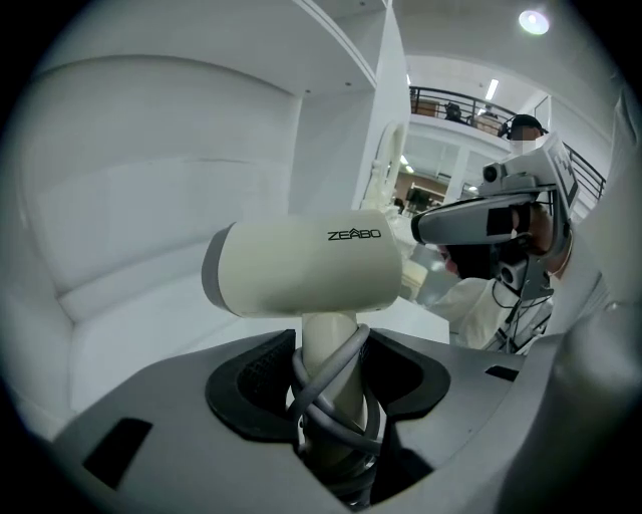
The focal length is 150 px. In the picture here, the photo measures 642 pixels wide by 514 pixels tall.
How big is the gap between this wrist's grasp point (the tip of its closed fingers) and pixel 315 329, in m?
0.037

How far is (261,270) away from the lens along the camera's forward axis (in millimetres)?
76

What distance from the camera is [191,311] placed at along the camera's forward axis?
23.2 centimetres

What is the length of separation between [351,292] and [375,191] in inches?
47.38

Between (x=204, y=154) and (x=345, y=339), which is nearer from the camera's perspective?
(x=345, y=339)

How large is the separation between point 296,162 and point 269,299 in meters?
0.487

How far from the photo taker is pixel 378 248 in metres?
0.077

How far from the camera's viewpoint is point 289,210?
52.1 centimetres

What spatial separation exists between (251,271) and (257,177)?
41.5cm

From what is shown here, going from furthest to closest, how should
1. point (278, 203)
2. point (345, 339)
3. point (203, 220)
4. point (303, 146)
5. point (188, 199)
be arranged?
point (278, 203) > point (303, 146) > point (203, 220) > point (188, 199) > point (345, 339)

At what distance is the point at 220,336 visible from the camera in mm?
215

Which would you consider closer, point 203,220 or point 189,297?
point 189,297

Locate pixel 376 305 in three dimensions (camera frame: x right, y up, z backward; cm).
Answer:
(3.1, -2.8, -8.3)

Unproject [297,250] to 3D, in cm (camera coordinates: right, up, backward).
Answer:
(-1.3, 0.3, -7.8)

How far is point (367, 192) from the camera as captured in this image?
1050 millimetres

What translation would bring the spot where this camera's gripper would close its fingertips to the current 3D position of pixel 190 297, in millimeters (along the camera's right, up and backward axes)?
(-292, -35, -147)

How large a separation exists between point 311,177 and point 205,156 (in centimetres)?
28.8

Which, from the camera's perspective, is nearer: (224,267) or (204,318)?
(224,267)

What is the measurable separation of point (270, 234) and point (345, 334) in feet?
0.227

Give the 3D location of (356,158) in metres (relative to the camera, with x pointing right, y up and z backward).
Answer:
(0.083, 0.246, -0.335)

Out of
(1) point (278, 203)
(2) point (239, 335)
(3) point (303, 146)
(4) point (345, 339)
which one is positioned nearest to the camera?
(4) point (345, 339)

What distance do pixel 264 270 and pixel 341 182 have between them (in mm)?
375

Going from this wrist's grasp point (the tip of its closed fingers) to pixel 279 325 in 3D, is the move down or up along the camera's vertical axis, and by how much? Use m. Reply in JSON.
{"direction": "down", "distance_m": 0.078}

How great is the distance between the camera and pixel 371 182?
3.377ft

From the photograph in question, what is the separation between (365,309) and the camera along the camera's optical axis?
0.085m

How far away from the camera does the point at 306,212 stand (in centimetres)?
48.0

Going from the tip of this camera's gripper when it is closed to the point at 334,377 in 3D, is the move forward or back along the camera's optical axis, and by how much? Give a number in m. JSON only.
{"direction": "back", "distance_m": 0.046}
